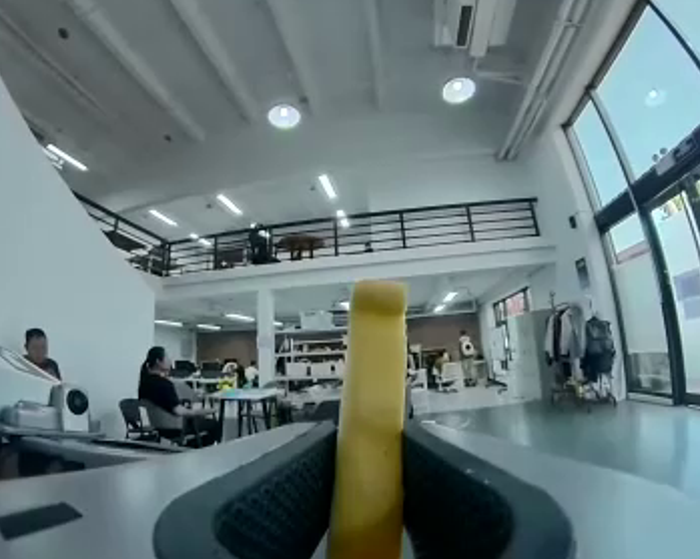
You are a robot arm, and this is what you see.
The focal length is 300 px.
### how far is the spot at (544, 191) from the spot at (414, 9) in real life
12.5 feet.

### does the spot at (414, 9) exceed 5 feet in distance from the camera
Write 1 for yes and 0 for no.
1

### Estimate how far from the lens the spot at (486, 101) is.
16.9 feet.

